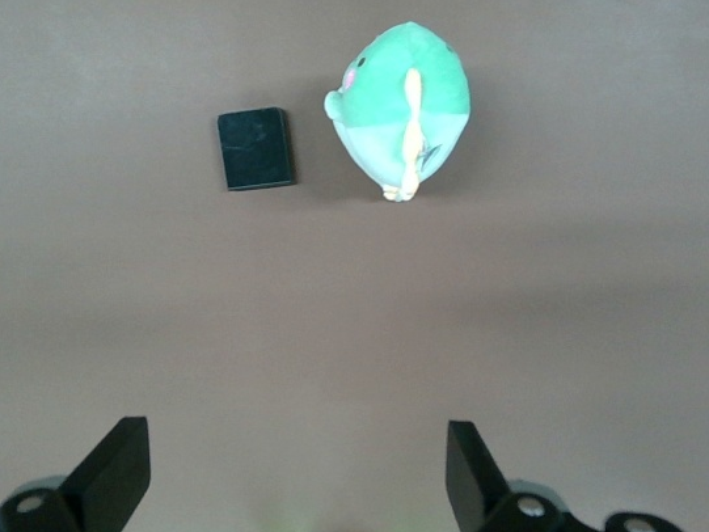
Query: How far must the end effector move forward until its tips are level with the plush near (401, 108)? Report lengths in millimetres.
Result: It's 229 millimetres.
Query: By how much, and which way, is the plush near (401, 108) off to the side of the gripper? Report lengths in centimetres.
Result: Around 6.1 centimetres to the right.
